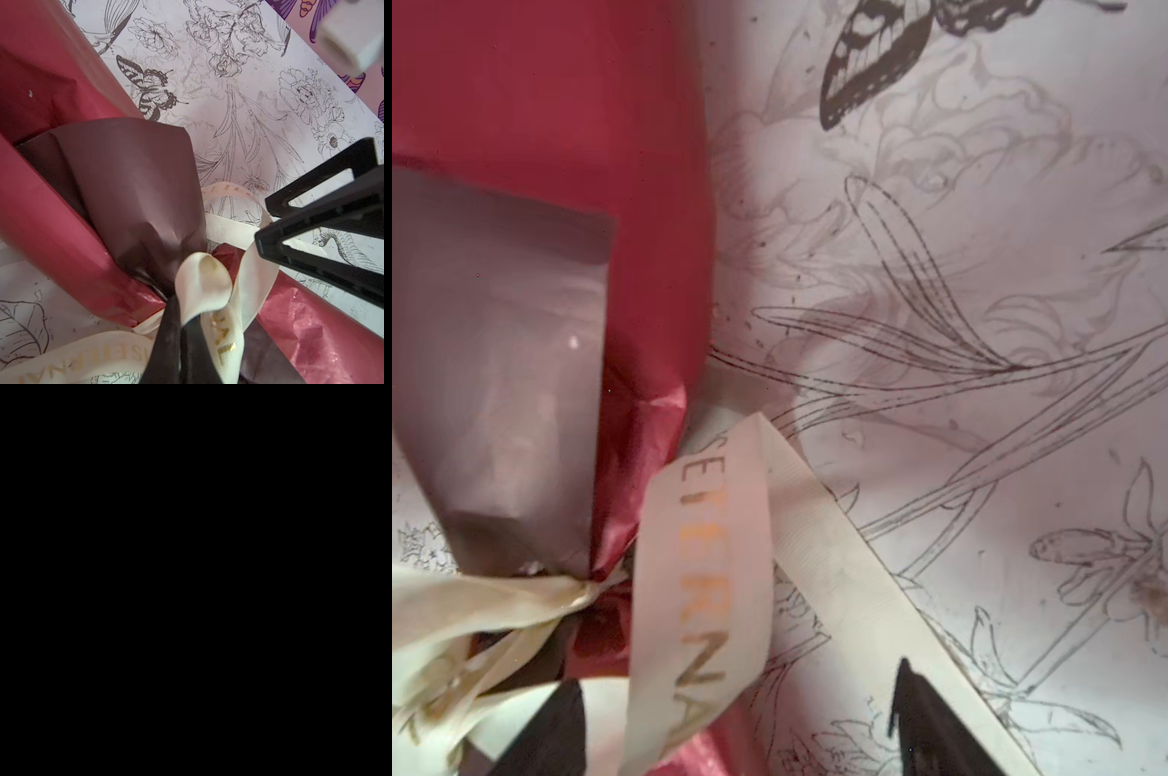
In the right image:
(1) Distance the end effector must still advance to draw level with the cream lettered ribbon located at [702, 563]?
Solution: Roughly 0.4 in ahead of the tips.
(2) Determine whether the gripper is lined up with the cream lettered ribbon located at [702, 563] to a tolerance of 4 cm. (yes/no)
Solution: Yes.
